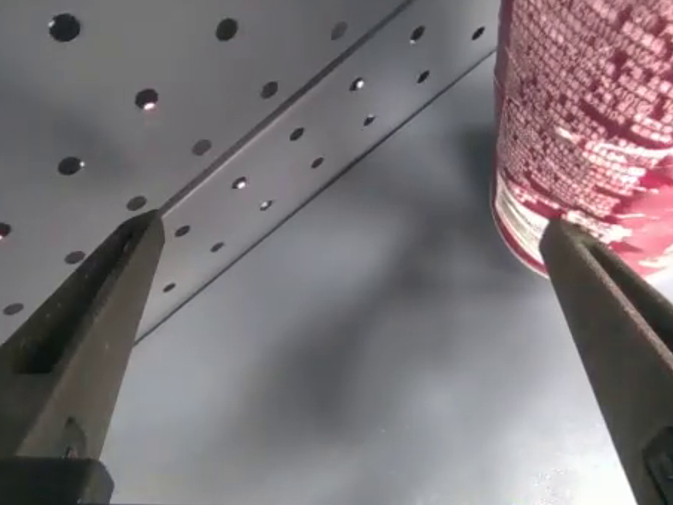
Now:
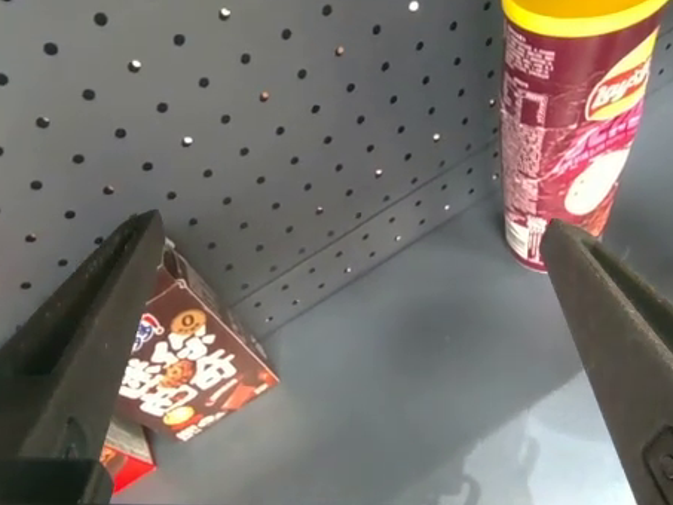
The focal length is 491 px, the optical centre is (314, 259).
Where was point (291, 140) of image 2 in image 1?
out of view
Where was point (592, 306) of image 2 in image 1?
on the gripper
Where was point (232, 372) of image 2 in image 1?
out of view
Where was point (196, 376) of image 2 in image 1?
out of view
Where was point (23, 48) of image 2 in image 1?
out of view
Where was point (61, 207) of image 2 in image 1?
out of view
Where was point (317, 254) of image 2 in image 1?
hidden
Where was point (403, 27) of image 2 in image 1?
out of view
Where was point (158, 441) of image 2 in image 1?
out of view
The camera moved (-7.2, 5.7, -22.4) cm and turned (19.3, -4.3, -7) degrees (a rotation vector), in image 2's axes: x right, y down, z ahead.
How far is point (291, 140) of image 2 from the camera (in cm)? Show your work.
Same point in image 1: out of view, so can't triangulate
Depth by eye ~ 30.3 cm
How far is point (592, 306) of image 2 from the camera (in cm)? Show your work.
Same point in image 1: it moves with the camera, so can't triangulate
Depth by eye ~ 10.3 cm
